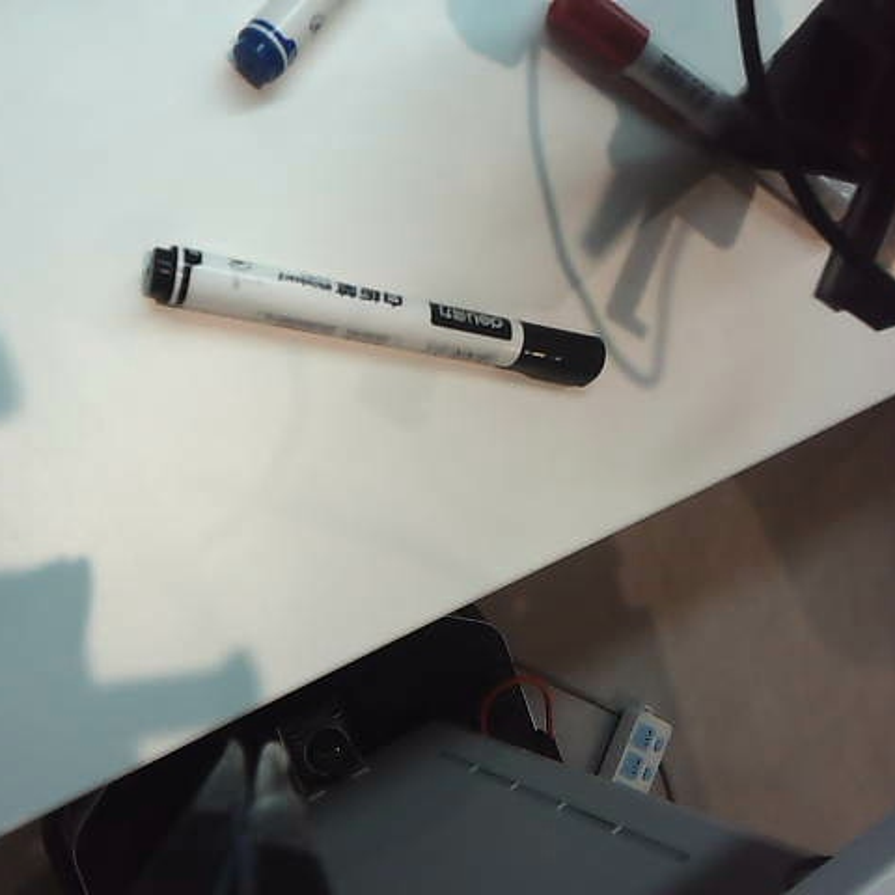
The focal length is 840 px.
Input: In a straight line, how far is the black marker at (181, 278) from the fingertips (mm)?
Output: 157 mm
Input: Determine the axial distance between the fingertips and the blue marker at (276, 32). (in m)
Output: 0.195 m
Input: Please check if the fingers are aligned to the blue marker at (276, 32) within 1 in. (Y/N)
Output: N
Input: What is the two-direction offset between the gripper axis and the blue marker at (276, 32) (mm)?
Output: left: 8 mm, up: 66 mm
